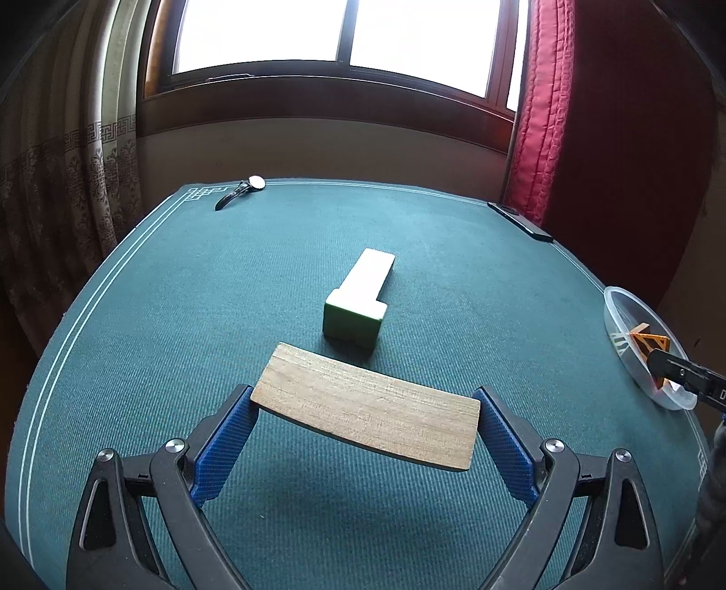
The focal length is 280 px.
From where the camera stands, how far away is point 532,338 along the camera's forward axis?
22.6 centimetres

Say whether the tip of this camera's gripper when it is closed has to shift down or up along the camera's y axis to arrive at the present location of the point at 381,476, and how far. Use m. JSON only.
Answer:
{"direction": "down", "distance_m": 0.053}

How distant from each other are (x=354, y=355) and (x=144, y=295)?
0.655 feet

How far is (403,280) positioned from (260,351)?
0.147 metres

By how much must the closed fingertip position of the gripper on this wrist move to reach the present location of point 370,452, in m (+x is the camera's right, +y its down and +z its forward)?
(0.004, 0.043, 0.005)

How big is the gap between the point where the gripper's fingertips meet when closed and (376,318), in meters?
0.053

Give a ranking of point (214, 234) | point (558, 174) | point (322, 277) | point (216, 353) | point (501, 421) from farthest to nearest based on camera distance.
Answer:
point (558, 174), point (214, 234), point (322, 277), point (216, 353), point (501, 421)

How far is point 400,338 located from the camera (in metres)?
0.205

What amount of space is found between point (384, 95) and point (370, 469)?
733mm

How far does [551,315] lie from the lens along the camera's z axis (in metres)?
0.261

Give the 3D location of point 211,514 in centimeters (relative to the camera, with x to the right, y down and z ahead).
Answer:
(-7.4, 10.0, 9.2)

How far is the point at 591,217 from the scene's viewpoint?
1.746 ft

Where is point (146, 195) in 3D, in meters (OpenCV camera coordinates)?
(-0.604, -0.311, 0.556)

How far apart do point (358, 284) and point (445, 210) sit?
31.8cm

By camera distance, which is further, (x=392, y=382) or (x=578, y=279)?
(x=578, y=279)

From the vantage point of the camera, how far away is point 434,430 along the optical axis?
9.3cm

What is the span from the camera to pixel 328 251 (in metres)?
0.286

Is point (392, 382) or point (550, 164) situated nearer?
point (392, 382)

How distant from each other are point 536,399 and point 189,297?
0.955 feet

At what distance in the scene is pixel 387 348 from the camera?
0.640ft

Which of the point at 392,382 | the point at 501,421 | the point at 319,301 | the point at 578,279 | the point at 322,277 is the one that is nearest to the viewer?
the point at 501,421

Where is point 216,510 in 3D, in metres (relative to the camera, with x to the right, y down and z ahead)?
(-0.072, 0.099, 0.095)

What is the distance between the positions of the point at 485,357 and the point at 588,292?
29.6 cm

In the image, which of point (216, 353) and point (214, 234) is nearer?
point (216, 353)

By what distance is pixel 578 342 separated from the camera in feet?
0.762

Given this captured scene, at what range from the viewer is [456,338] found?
0.697 feet

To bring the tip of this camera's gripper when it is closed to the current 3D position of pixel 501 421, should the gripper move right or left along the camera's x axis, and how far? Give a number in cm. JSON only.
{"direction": "right", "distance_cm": 4.9}
